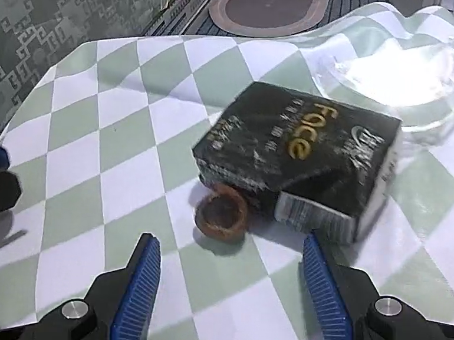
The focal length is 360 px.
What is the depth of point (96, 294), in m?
0.084
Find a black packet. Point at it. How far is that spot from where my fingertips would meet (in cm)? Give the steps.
Where the fingertips would meet: at (233, 244), depth ≈ 12.9 cm
Black packet: at (308, 160), depth ≈ 12.7 cm
Forward = object depth - fingertip depth = 12.7 - 12.9 = -0.2 cm
Right of the fingertips ≈ 2.7 cm
Down from the fingertips ≈ -3.1 cm
Distance = sqrt(forward^2 + right^2 + down^2) = sqrt((-0.2)^2 + 2.7^2 + (-3.1)^2) = 4.1 cm
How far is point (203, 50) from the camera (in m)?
0.204
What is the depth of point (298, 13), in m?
1.098
